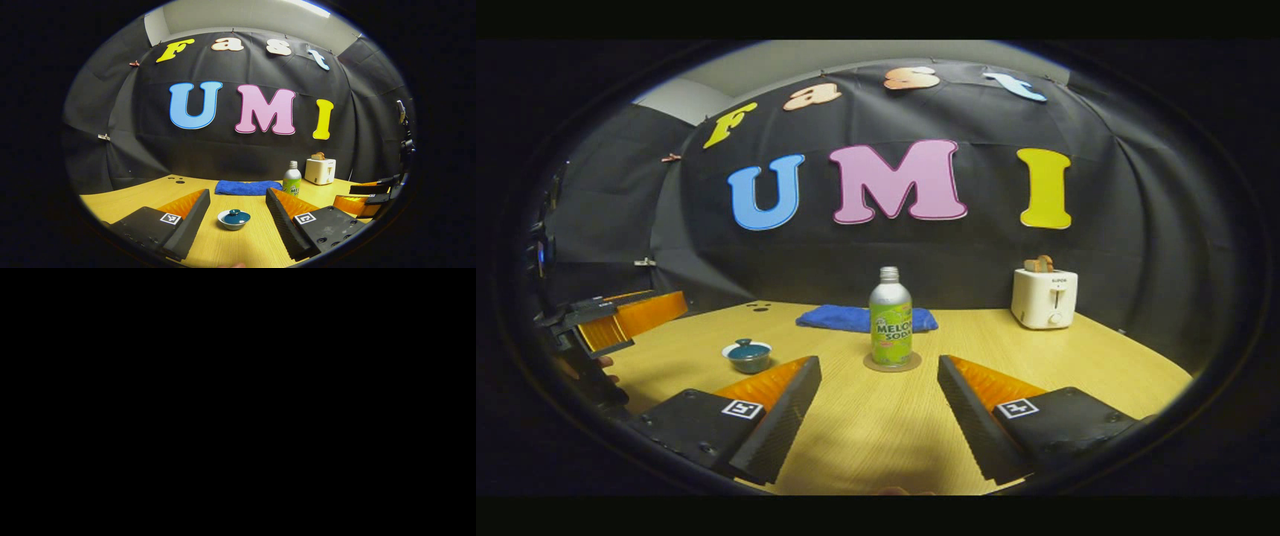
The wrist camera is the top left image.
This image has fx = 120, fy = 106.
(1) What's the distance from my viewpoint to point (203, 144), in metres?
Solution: Depth: 0.655 m.
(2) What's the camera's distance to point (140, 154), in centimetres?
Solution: Its depth is about 60.2 cm.
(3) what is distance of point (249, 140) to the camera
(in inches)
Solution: 25.8 in or so.
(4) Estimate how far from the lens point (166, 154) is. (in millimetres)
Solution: Around 647 mm.
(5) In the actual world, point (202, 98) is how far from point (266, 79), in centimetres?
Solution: About 42.0 cm.
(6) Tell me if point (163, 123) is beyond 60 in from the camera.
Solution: No.
